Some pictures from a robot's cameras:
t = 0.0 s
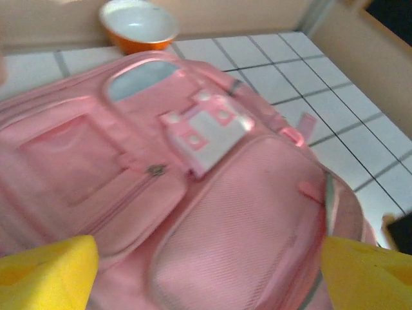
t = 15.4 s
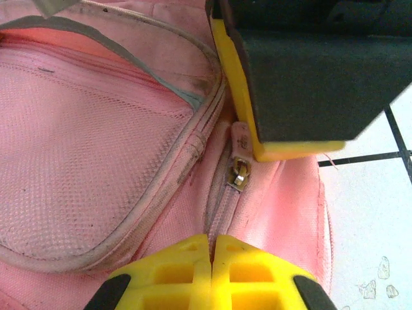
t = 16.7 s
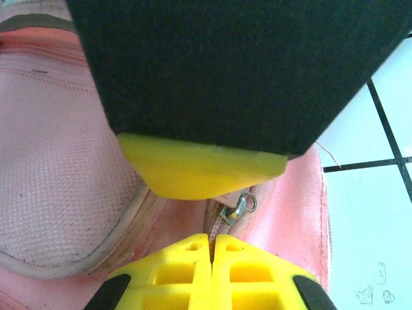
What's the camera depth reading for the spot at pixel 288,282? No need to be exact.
The camera is 6 cm from the spot at pixel 288,282.
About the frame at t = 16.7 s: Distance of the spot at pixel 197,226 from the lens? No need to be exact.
10 cm from the camera.
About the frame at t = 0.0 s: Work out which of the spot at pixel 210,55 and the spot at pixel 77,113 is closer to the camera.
Should be the spot at pixel 77,113.
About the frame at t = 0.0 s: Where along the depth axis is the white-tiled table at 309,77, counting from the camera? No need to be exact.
The white-tiled table at 309,77 sits about 56 cm away.
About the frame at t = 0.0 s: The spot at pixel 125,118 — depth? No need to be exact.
That's 27 cm.
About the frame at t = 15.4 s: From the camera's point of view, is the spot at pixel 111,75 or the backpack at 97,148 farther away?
The spot at pixel 111,75 is farther.
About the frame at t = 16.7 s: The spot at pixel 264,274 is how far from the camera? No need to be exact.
Somewhere near 7 cm.
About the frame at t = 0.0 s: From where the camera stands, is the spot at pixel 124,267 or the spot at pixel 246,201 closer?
The spot at pixel 124,267 sits closer.
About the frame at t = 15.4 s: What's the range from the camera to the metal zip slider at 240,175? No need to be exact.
Approximately 10 cm.
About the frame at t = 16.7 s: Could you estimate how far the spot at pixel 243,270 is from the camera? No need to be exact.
About 7 cm.
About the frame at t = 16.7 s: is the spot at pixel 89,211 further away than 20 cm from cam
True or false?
false
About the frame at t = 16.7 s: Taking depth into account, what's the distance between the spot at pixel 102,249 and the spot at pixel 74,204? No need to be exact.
It's about 2 cm.
